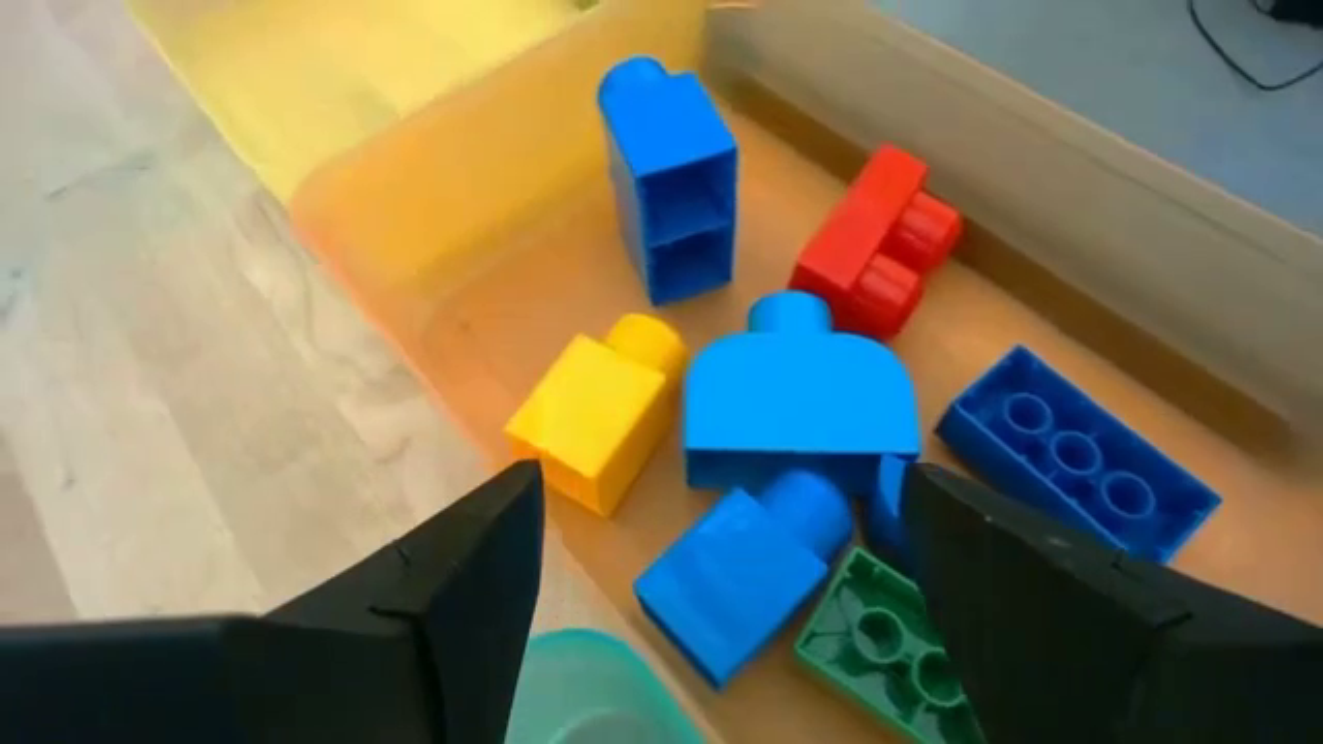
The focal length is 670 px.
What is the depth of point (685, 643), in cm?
16.0
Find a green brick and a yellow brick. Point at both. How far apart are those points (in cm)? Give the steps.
Green brick: at (871, 647), depth ≈ 16.6 cm
Yellow brick: at (594, 416), depth ≈ 18.9 cm
Offset across the image ≈ 9.1 cm
Depth offset = 18.9 - 16.6 = 2.3 cm
Straight-line distance = sqrt(offset across the image^2 + depth offset^2) = sqrt(9.1^2 + 2.3^2) = 9.4 cm
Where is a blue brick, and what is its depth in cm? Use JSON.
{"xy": [1036, 437], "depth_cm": 18.9}
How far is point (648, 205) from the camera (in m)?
0.203
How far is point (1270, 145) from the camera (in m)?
1.383
